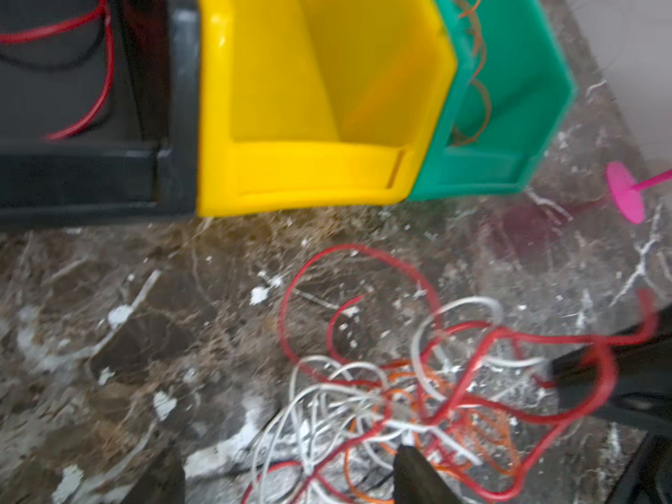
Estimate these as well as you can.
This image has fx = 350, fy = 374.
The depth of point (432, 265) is 25 cm.
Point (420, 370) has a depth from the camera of 21 cm.
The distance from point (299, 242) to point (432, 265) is 10 cm.
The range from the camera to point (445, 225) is 27 cm.
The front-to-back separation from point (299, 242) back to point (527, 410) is 7 cm.
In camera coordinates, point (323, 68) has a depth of 24 cm.
